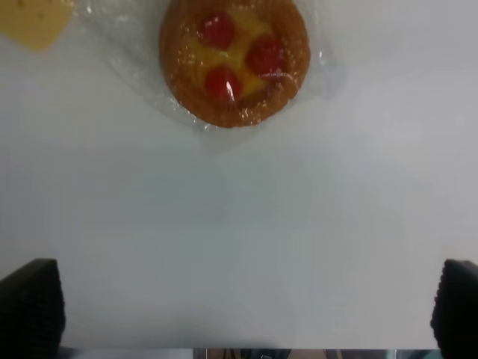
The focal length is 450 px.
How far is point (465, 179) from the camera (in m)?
0.274
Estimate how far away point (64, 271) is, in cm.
29.8
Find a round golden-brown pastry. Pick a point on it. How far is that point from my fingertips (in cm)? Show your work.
Where the fingertips would meet: pixel (249, 293), depth ≈ 12.0 cm
Round golden-brown pastry: pixel (234, 56), depth ≈ 21.4 cm
Ahead = object depth - fingertip depth = 21.4 - 12.0 = 9.4 cm
Right of the fingertips ≈ -0.5 cm
Down from the fingertips ≈ -8.8 cm
Straight-line distance = sqrt(ahead^2 + right^2 + down^2) = sqrt(9.4^2 + (-0.5)^2 + (-8.8)^2) = 12.9 cm
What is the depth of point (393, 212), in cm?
28.2
